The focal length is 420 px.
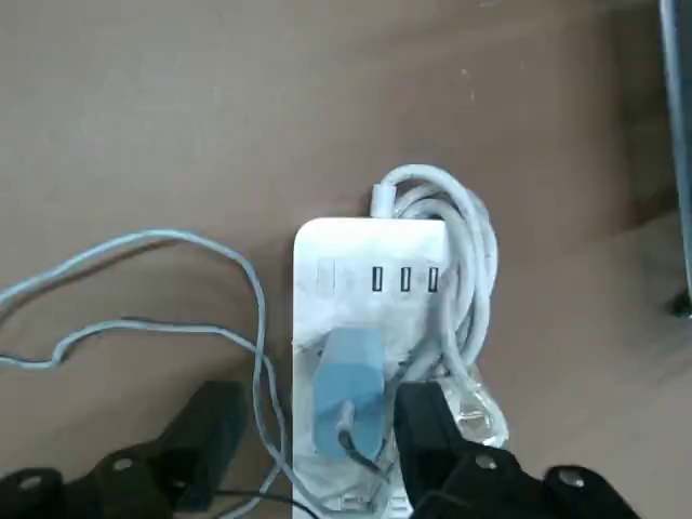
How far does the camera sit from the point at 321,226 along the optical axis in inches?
7.79

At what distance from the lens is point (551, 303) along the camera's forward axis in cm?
28.2

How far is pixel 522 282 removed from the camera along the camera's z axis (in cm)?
27.2

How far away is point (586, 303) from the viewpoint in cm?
29.2

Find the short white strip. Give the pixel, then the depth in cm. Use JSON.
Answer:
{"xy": [422, 245], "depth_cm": 19.9}

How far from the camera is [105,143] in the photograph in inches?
7.41

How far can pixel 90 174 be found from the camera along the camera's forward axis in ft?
0.62

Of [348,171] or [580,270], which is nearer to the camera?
[348,171]

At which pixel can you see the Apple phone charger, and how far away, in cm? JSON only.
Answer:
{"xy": [343, 378], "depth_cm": 15.6}

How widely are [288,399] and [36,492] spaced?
152 millimetres

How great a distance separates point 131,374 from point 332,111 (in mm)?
167

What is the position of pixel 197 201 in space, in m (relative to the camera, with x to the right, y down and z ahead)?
(-0.074, -0.030, 0.204)

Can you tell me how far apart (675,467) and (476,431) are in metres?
0.27

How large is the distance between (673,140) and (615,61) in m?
0.07

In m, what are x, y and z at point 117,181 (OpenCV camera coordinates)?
(-0.107, -0.038, 0.192)

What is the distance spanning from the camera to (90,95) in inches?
7.23

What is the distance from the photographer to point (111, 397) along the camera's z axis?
0.20 meters

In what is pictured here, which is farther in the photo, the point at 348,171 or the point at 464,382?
the point at 348,171

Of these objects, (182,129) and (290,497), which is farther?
(290,497)
